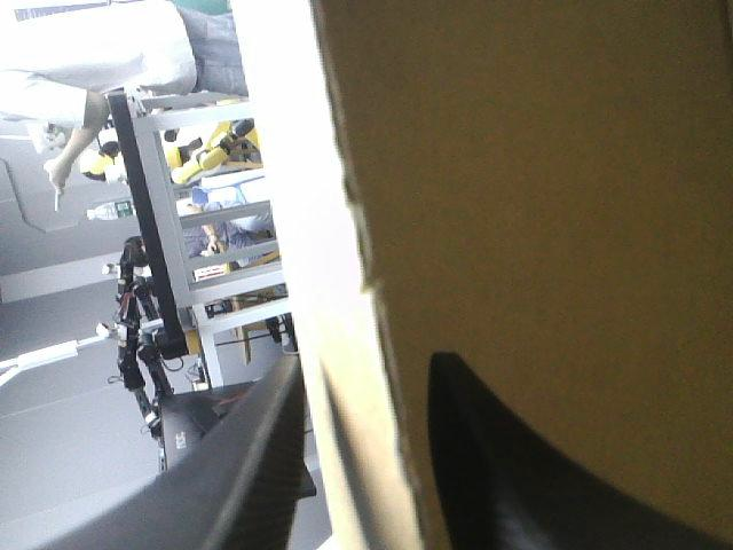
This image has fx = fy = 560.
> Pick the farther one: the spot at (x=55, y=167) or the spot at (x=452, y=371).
spot at (x=55, y=167)
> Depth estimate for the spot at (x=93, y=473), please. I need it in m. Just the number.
2.66
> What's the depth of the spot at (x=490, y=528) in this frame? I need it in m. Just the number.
0.07
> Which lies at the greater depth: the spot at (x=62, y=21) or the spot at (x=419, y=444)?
spot at (x=62, y=21)
